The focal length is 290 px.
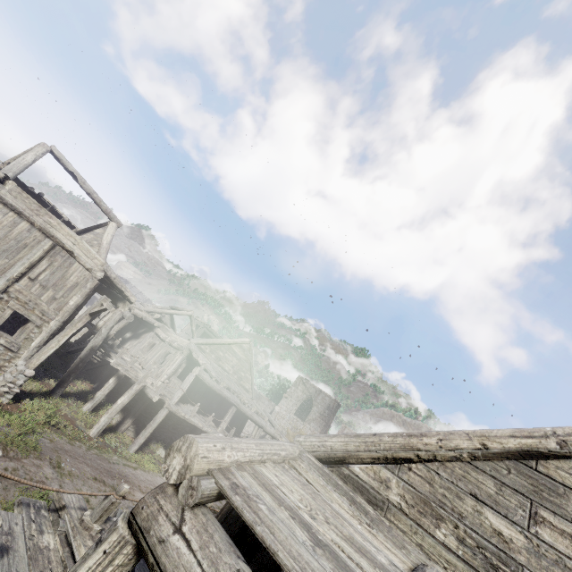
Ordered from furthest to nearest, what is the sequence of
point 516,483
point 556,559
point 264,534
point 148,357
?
point 148,357
point 516,483
point 556,559
point 264,534

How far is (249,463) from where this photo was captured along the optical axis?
11.5 feet

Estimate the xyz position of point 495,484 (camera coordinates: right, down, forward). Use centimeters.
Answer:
(277, 263, 379)

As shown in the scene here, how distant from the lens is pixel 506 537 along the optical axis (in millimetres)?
3469

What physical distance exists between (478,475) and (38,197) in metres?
22.6

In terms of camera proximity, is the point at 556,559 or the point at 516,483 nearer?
the point at 556,559

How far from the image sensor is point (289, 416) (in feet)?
111

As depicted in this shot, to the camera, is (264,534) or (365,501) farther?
(365,501)

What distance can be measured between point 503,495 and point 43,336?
15880mm

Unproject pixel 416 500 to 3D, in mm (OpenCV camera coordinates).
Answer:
(1816, 3002, 3994)

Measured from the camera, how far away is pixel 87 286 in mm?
13289

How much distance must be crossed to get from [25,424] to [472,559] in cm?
1180

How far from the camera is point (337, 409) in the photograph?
33906mm

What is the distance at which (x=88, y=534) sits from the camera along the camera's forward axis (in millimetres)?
4809

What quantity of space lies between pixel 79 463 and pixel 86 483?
96 cm

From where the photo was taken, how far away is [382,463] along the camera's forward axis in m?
4.44

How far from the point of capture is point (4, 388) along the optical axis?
10.1 meters

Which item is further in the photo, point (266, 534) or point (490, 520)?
point (490, 520)

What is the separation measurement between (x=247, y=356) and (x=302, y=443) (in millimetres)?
18262

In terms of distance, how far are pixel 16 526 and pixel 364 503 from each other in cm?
514

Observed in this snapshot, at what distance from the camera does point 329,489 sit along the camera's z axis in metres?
4.10

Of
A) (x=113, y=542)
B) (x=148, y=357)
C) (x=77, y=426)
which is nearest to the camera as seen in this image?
(x=113, y=542)

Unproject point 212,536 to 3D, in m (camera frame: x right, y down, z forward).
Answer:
(-0.65, 2.19, 2.50)
